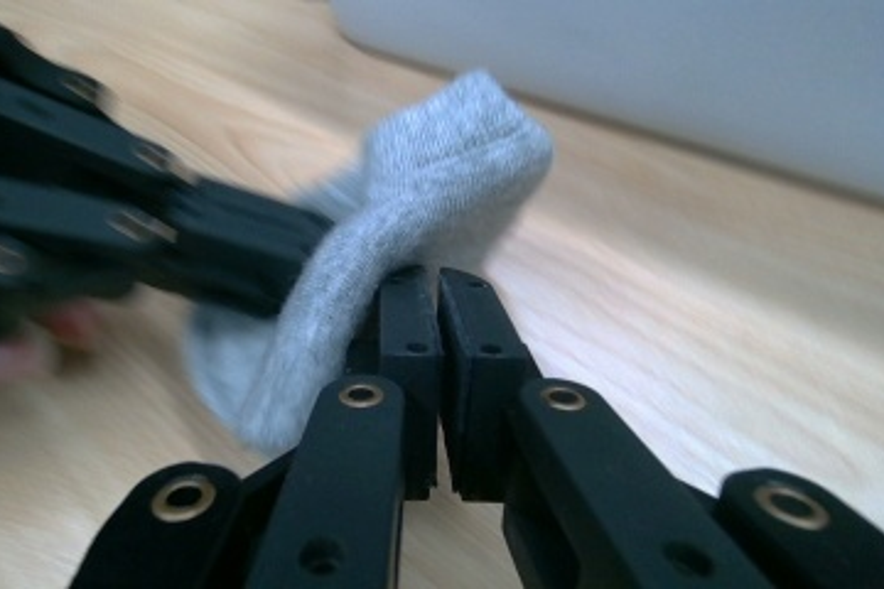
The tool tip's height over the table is 2.2 cm.
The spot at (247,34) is 0.0 cm above the table.
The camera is 11.8 cm above the table.
